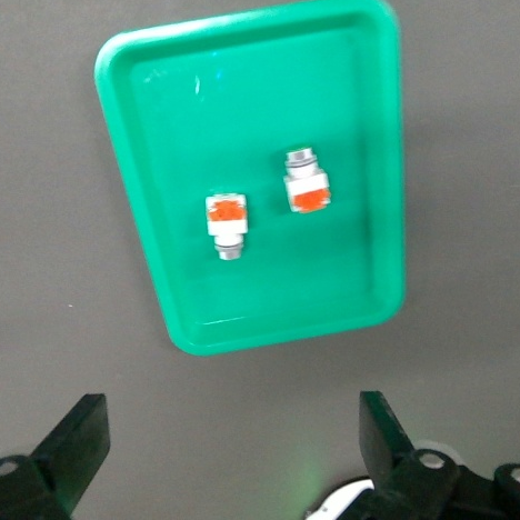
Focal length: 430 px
Measured across, the green tray comes to 0.26 meters.
